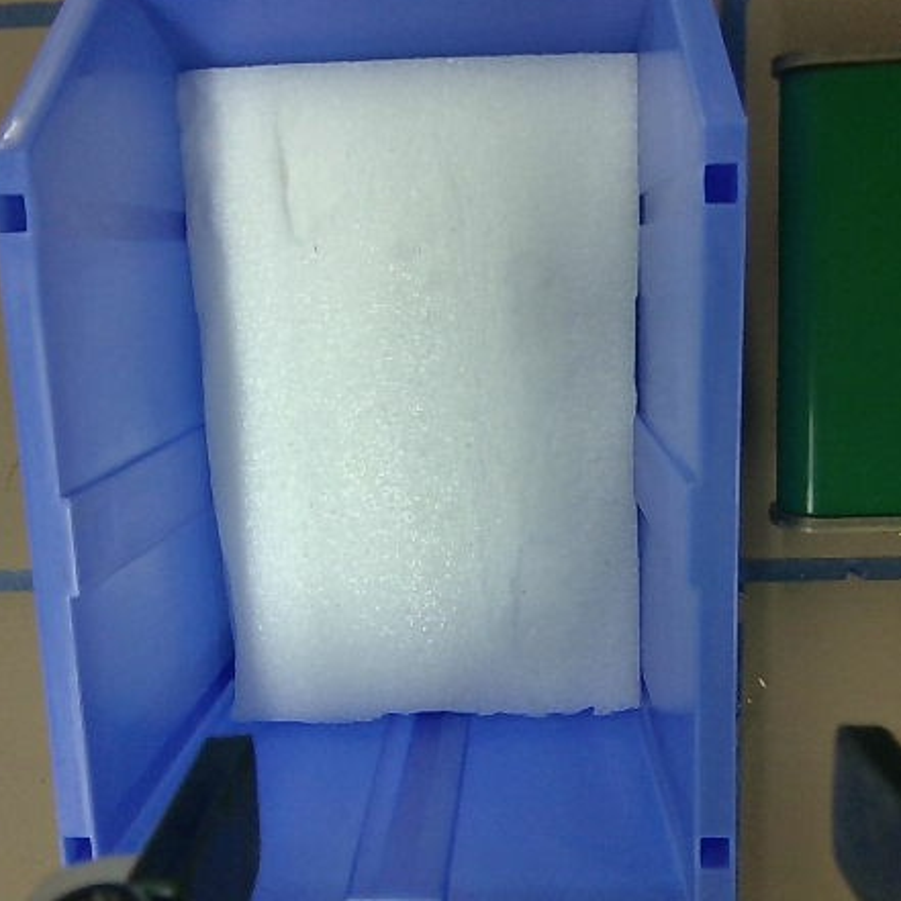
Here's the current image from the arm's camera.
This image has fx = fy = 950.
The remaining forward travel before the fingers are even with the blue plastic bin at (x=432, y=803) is 16.5 centimeters.
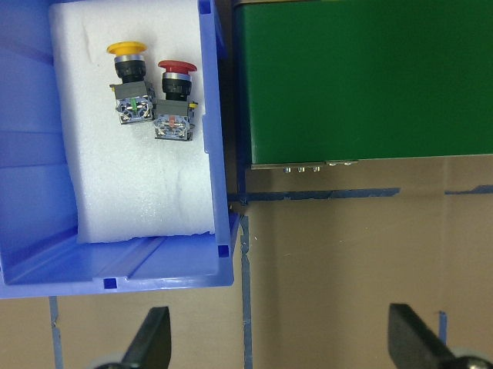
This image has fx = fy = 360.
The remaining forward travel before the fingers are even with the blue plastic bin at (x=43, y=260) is 18.7 centimeters.
